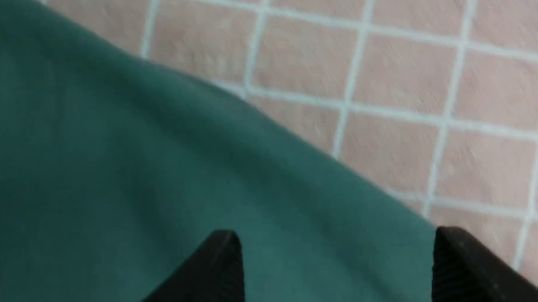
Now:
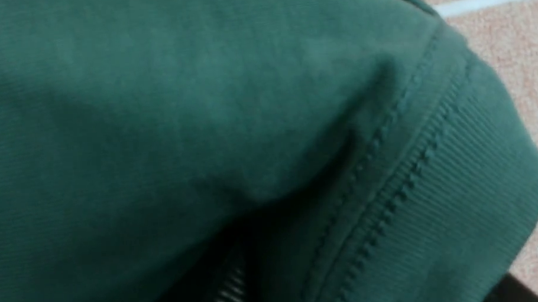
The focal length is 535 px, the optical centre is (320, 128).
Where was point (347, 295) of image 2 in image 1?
out of view
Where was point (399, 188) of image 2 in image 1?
out of view
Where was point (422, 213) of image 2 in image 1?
out of view
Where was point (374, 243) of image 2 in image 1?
out of view
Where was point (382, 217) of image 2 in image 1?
out of view
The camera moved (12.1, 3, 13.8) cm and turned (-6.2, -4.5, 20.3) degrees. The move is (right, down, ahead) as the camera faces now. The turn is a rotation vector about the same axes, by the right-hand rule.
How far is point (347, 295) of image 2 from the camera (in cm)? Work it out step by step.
Match in image 1: out of view, so can't triangulate
Depth by eye ≈ 8.1 cm
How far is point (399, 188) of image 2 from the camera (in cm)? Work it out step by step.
Match in image 1: out of view, so can't triangulate
Depth by eye ≈ 7.8 cm
